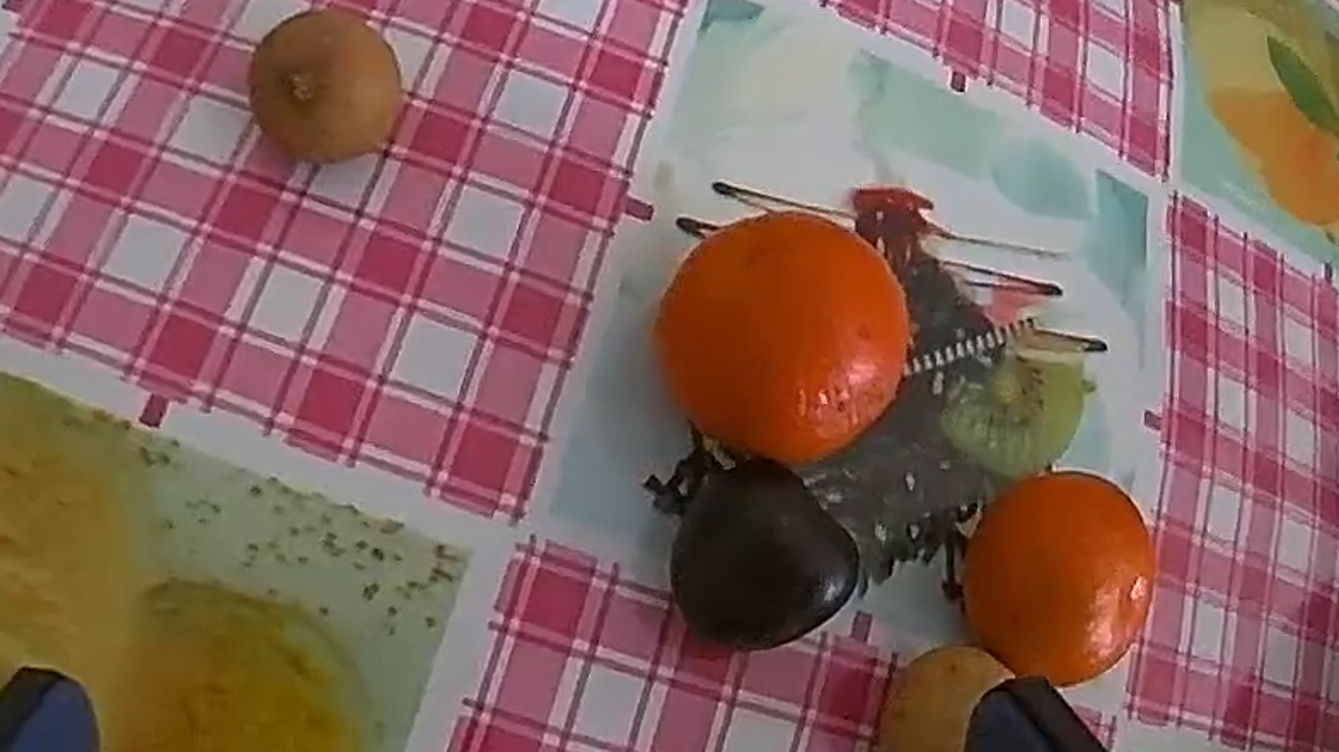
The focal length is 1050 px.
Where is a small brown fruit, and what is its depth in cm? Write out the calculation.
Location: (323, 82)
Endpoints: (247, 102), (401, 71)
Apparent span = √((401 − 247)² + (102 − 71)²) = 157 px
Real span ≈ 2.6 cm
Depth = focal length × real span / apparent span = 1050 × 2.6 / 157 = 17.4 cm
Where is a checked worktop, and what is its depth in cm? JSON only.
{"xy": [331, 263], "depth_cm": 17.3}
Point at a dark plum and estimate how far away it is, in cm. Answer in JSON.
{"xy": [761, 555], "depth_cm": 15.0}
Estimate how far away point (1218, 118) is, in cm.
22.0
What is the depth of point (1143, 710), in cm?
17.2
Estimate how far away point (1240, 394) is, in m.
0.20
